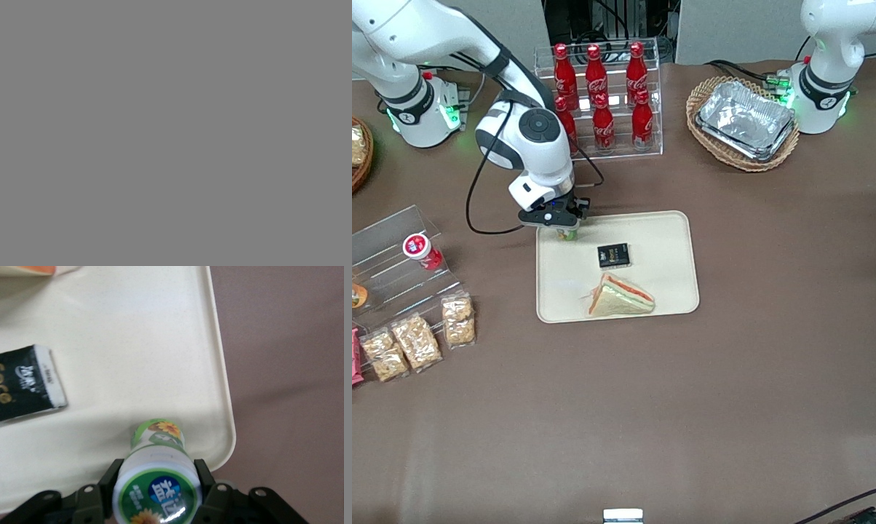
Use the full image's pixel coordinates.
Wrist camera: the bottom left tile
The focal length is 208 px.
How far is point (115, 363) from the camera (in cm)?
19.4
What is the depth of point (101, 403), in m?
0.198
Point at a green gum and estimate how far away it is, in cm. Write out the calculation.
Position in the image: (158, 481)
Endpoints: (119, 471), (196, 471)
Size in the image = 196 − 119 = 77 px
Real size ≈ 4.6 cm
Distance = focal length × real size / size in the image = 208 × 4.6 / 77 = 12.4 cm
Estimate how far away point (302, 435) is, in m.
0.211
